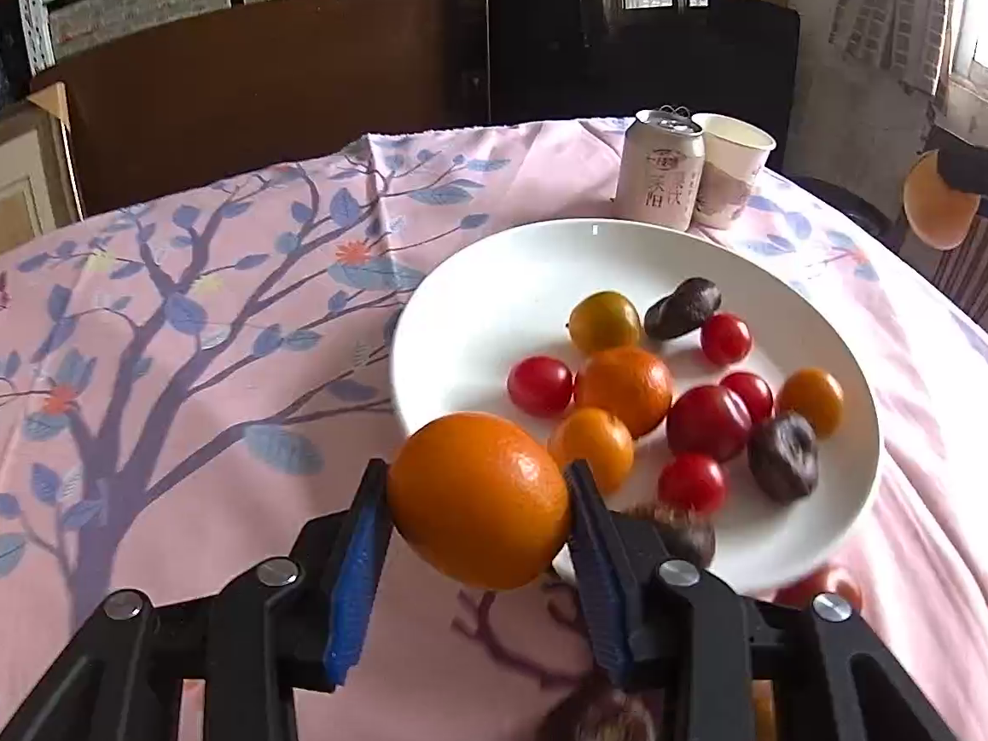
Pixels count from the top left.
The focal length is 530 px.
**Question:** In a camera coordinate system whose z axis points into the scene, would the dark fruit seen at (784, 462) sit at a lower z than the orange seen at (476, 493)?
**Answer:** No.

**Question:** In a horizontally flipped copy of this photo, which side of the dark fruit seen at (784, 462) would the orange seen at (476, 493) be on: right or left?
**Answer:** Right.

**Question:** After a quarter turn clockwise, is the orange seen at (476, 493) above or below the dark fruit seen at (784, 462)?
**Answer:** Above.

